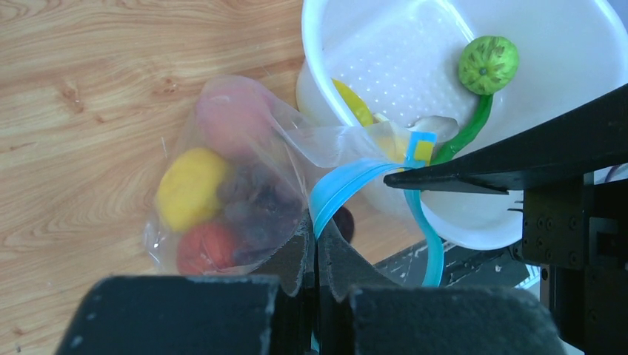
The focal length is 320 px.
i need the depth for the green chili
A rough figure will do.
Estimated at 42 cm.
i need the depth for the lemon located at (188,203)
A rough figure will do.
Estimated at 29 cm.
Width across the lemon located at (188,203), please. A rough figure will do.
Just about 8 cm.
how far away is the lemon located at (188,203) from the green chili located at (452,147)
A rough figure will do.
roughly 33 cm
